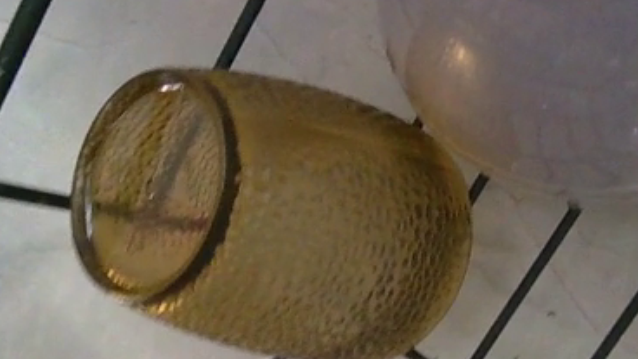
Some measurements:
Any idea how wide the amber textured cup near (271, 214) is in mm? No need to be exact. Write numbers in words.
=> Fifty-eight millimetres.
How far does the amber textured cup near (271, 214) lie from the point of view of this shot in mm? No need to be exact. Write numbers in words.
=> One hundred twenty-nine millimetres.
Report the longest visible dimension of the amber textured cup near (271, 214). (Unit: mm) No need to be exact. Write numbers in words.
=> Ninety-seven millimetres.
